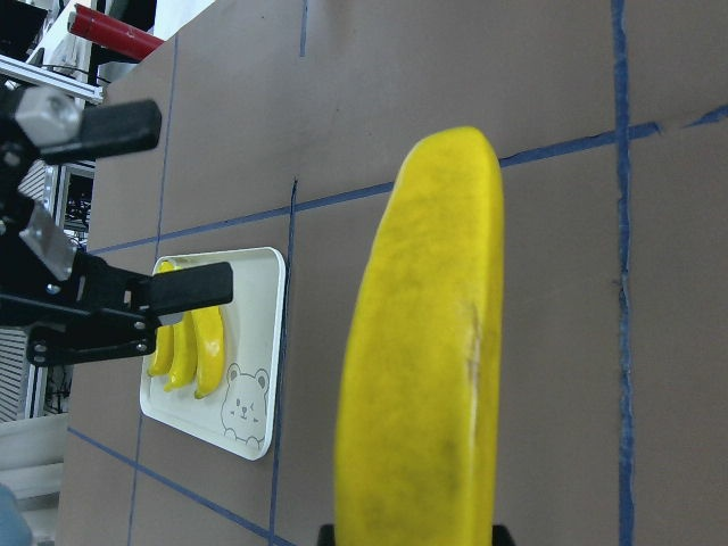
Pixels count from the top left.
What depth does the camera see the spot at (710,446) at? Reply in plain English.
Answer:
I'd estimate 32.7 cm.
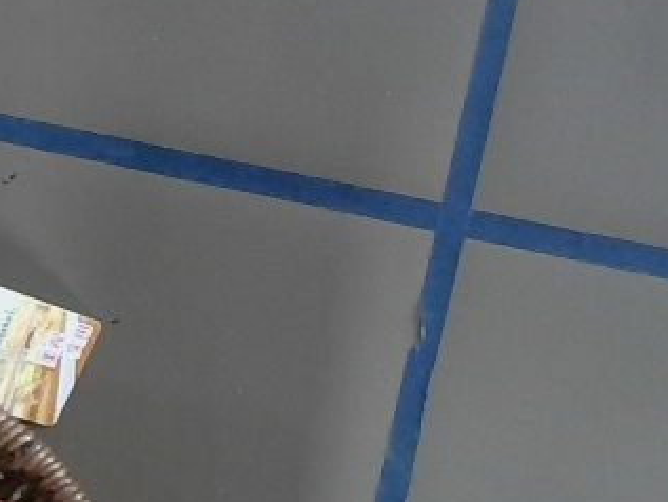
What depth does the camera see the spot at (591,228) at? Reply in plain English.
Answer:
I'd estimate 33.4 cm.
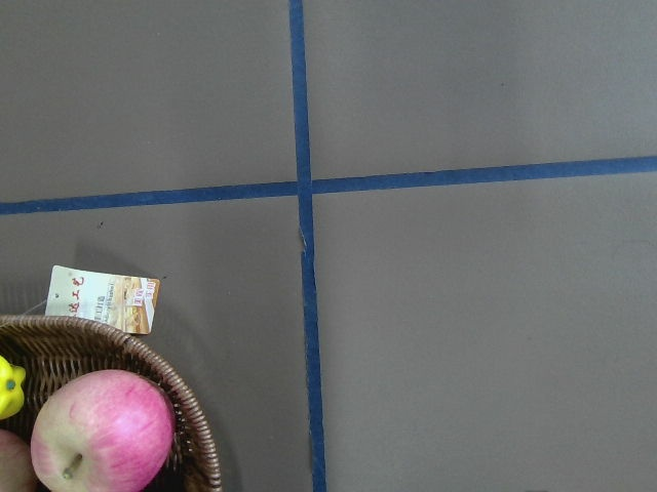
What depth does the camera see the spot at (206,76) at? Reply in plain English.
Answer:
I'd estimate 35.0 cm.
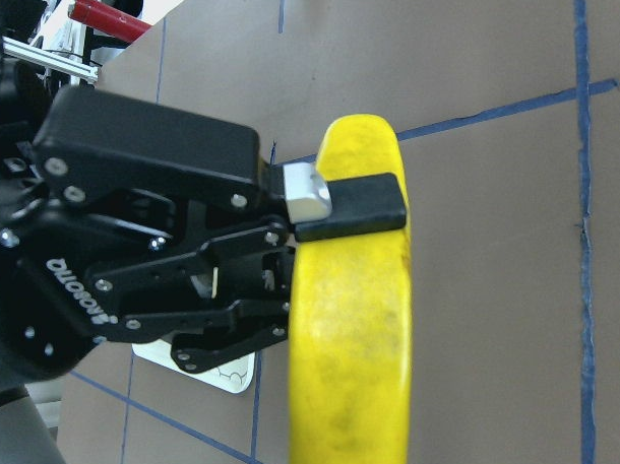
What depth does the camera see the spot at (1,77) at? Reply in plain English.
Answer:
I'd estimate 15.5 cm.
